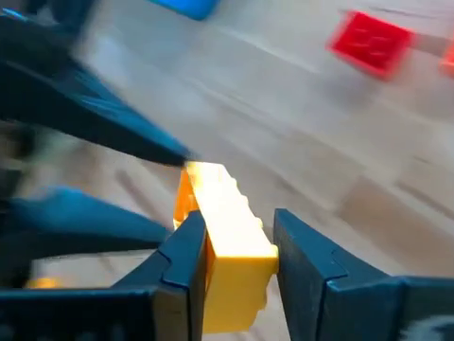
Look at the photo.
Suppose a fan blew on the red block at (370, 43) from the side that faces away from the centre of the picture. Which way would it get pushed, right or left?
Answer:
left
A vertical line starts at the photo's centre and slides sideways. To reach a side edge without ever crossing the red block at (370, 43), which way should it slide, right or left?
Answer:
left
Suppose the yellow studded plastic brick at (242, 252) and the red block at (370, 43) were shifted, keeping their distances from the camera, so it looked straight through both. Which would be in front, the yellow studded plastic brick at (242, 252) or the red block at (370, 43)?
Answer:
the yellow studded plastic brick
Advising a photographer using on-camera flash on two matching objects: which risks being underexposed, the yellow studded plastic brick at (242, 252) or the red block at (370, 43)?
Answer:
the red block
